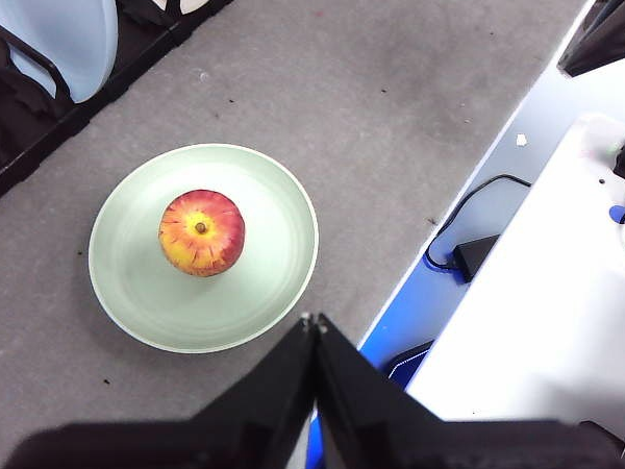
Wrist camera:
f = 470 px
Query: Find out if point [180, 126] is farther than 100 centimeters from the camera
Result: no
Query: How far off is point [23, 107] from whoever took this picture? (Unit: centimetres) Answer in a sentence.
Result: The range from the camera to point [23, 107] is 49.3 centimeters.
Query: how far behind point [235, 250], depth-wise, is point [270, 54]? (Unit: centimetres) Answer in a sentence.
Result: The difference in camera distance, point [270, 54] minus point [235, 250], is 14.0 centimeters.
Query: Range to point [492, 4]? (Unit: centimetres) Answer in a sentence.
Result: Point [492, 4] has a depth from the camera of 58.1 centimeters.
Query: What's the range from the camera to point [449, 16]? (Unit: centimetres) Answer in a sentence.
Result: Point [449, 16] lies at roughly 57.3 centimeters from the camera.
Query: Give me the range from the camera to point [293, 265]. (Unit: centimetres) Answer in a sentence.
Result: Relative to the camera, point [293, 265] sits at a depth of 43.2 centimeters.
